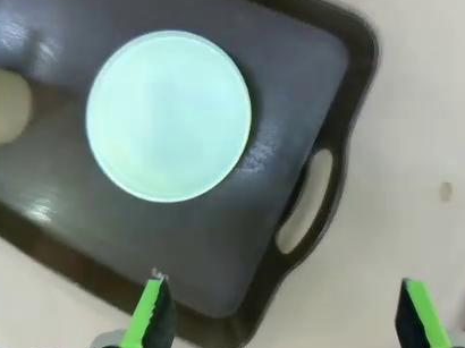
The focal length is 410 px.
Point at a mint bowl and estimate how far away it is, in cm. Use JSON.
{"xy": [168, 115], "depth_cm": 26.9}
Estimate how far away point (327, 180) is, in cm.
30.9
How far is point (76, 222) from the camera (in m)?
0.331
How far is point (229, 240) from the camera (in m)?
0.323
